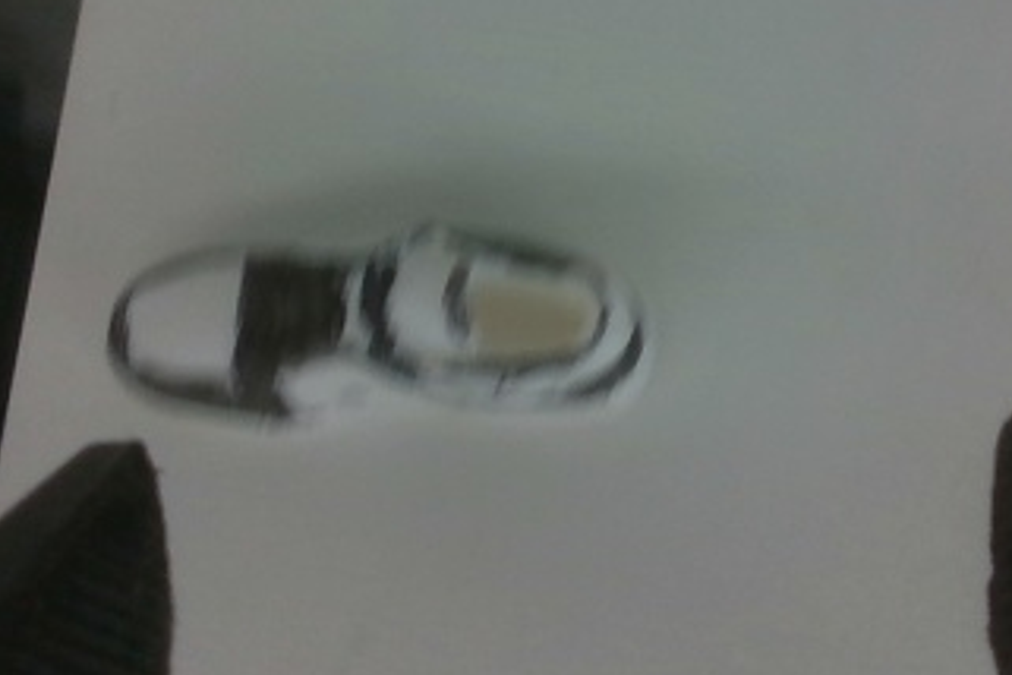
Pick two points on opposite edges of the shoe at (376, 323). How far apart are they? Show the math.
True span ≈ 16.5 cm
Opposite edges: (110, 341), (639, 307)
Span in pixels = √((639 - 110)² + (341 - 307)²) = 530 px
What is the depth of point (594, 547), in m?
0.448
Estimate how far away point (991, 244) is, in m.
0.479
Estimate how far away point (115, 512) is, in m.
0.106
